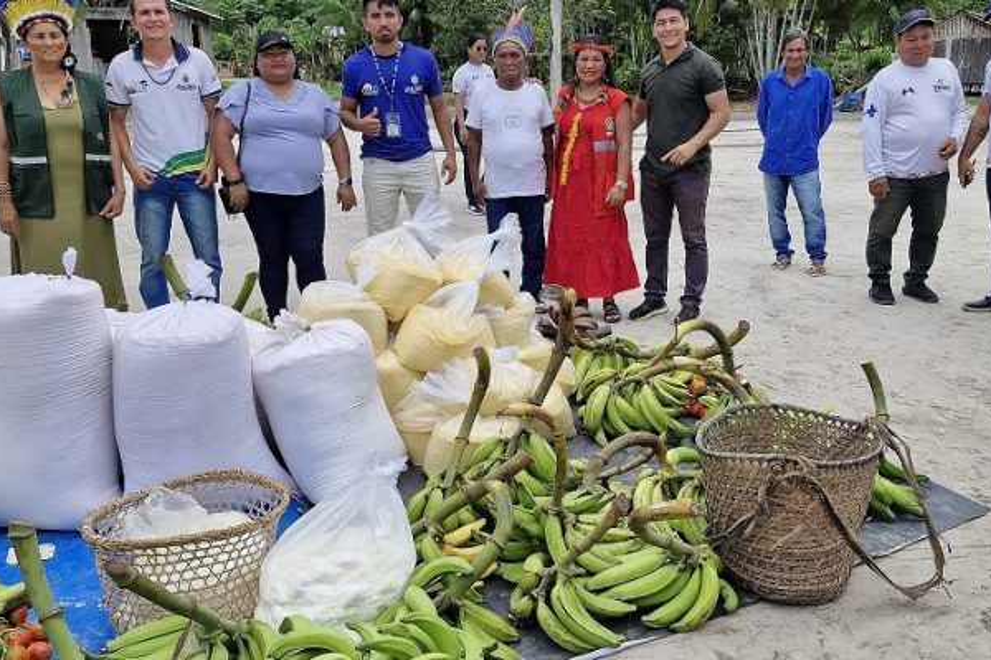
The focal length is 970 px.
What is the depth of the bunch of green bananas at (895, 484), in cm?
357.4
